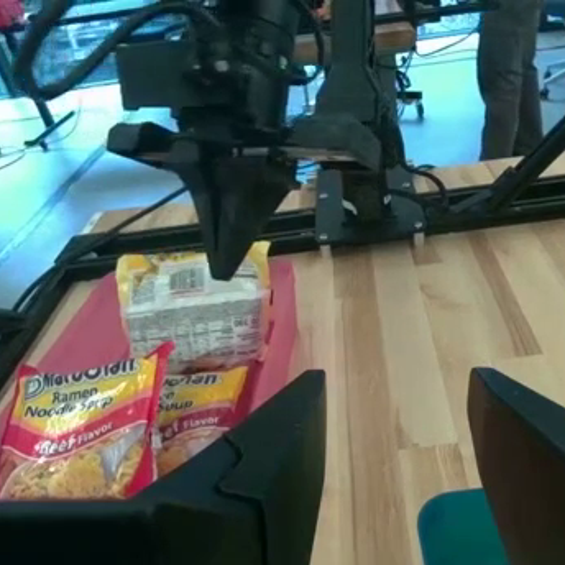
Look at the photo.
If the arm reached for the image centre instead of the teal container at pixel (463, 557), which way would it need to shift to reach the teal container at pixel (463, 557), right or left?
Right.
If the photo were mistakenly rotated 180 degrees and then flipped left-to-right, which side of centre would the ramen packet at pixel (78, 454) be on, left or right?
Left.
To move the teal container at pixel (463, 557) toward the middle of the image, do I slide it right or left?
Left.
